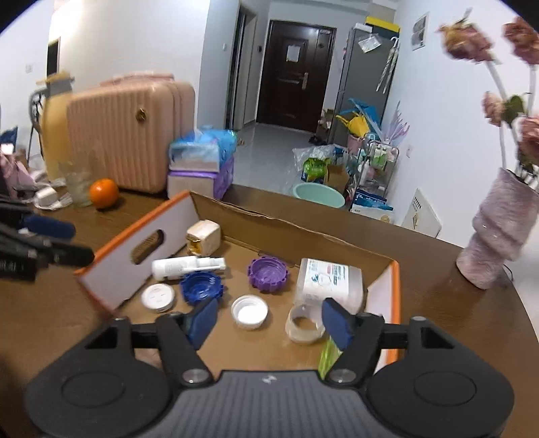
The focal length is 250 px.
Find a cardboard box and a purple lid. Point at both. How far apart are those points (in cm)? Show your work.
Cardboard box: pixel (115, 282), depth ≈ 26.0 cm
Purple lid: pixel (268, 273), depth ≈ 33.6 cm
Difference in the image plane ≈ 18.7 cm
Depth difference = 33.6 − 26.0 = 7.6 cm
Distance = √(difference in the image plane² + depth difference²) = √(18.7² + 7.6²) = 20.2 cm
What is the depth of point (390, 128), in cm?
195.2
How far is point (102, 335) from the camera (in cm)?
7.0
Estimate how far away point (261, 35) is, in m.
3.19
